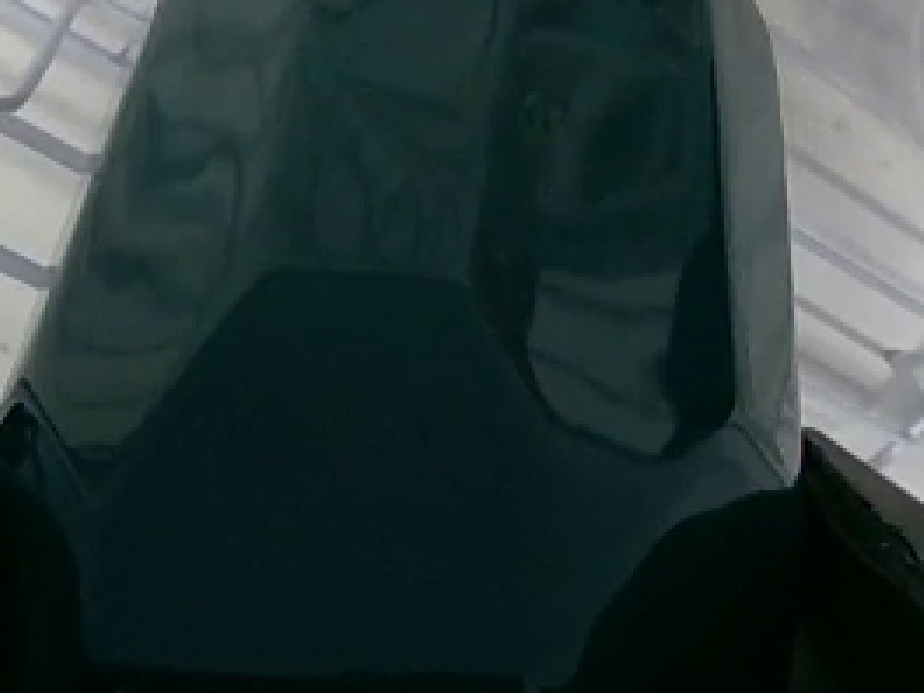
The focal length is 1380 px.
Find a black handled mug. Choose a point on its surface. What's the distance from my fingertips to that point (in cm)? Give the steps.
Where the fingertips would meet: pixel (406, 448), depth ≈ 14.9 cm
Black handled mug: pixel (390, 470), depth ≈ 9.7 cm
Ahead = object depth - fingertip depth = 9.7 - 14.9 = -5.2 cm
Right of the fingertips ≈ 0.1 cm
Down from the fingertips ≈ -0.5 cm
Distance = √(ahead² + right² + down²) = √((-5.2)² + 0.1² + (-0.5)²) = 5.2 cm
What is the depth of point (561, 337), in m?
0.105
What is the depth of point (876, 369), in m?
0.332
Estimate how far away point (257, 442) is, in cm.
9.9
